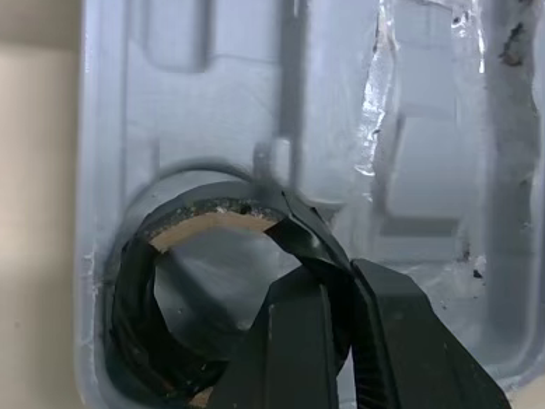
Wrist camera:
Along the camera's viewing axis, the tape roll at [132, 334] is 9.5 centimetres out.
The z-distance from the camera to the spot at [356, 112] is 12.5 centimetres.
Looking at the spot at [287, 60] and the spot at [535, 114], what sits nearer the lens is the spot at [287, 60].
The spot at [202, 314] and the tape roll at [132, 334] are 1.7 centimetres apart.
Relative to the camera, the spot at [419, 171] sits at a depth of 13.4 centimetres.
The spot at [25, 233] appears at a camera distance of 11.3 centimetres.
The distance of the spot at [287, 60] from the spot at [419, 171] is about 4.3 centimetres.
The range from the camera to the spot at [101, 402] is 9.7 centimetres.
